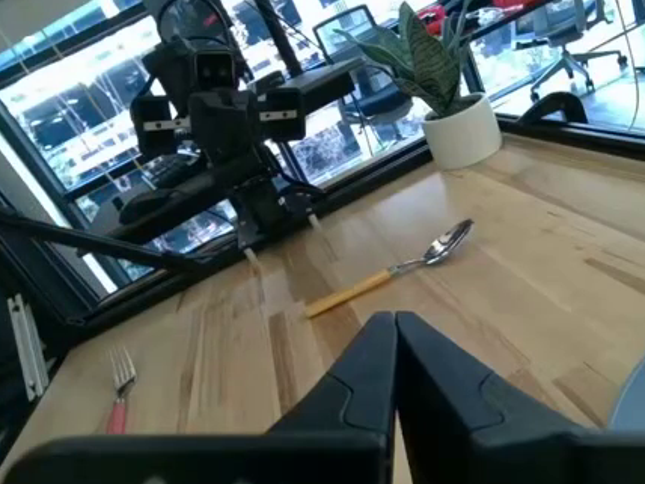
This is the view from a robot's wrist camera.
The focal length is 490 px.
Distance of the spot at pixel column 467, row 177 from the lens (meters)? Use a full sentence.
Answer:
From the look of it, the spot at pixel column 467, row 177 is 0.639 meters from the camera.
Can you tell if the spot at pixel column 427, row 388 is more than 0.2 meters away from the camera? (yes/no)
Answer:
no
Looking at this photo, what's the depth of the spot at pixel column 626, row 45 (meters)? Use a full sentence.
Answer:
The z-distance from the camera to the spot at pixel column 626, row 45 is 3.066 meters.
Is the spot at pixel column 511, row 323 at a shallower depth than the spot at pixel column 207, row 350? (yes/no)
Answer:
yes
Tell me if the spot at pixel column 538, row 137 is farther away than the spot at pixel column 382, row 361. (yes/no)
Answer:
yes
